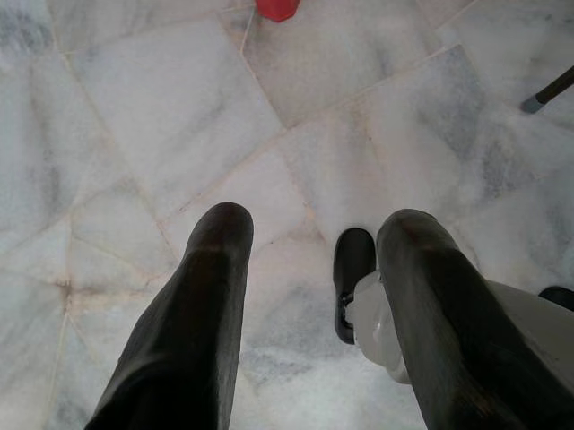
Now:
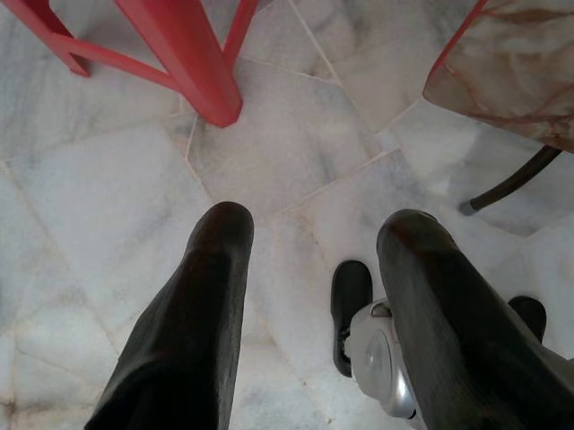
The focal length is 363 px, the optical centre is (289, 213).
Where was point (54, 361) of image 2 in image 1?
[106, 248]
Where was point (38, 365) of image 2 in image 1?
[91, 250]
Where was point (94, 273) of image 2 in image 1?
[147, 164]
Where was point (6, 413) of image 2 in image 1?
[62, 294]
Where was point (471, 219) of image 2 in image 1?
[534, 119]
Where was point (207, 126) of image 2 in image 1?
[263, 20]
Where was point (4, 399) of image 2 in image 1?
[61, 281]
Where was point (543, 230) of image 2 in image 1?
out of view
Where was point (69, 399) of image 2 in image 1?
[120, 284]
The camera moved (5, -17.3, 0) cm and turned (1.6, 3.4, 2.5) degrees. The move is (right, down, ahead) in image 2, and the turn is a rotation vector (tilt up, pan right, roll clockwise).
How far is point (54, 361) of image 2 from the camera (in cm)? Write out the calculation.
In image 1: (106, 248)
Lens distortion: small
Without the rotation = (106, 248) rotated by (-1.6, -3.4, -2.5) degrees = (79, 268)
Parallax in y = 268 − 361 = -93 px
Pixels from centre = 268 − 213 = 55 px
Depth = (focal length × move down − pixels from centre × move ahead) ÷ parallax = (363 × (-17.3) − 55 × 0) ÷ (-93) = (-6279.9 − 0) ÷ (-93) = -6279.9 ÷ (-93) = 67.5 cm
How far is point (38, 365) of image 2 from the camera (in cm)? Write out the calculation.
In image 1: (91, 250)
Lens distortion: small
Without the rotation = (91, 250) rotated by (-1.6, -3.4, -2.5) degrees = (63, 271)
Parallax in y = 271 − 365 = -94 px
Pixels from centre = 271 − 213 = 58 px
Depth = (focal length × move down − pixels from centre × move ahead) ÷ parallax = (363 × (-17.3) − 58 × 0) ÷ (-94) = (-6279.9 − 0) ÷ (-94) = -6279.9 ÷ (-94) = 66.8 cm
